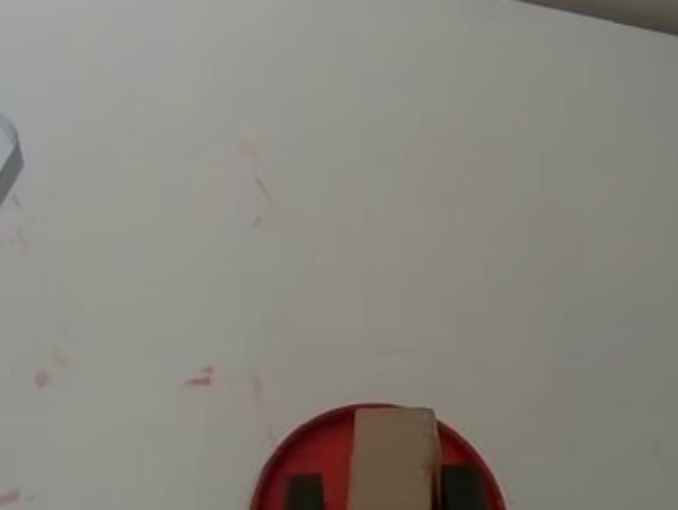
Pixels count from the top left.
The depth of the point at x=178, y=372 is 22.3cm.
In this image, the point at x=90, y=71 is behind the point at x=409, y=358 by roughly 4.7cm.
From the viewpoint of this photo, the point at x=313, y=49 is 29.6cm away.
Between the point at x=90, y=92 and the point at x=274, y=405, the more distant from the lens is the point at x=90, y=92.
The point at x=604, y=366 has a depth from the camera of 23.7cm.
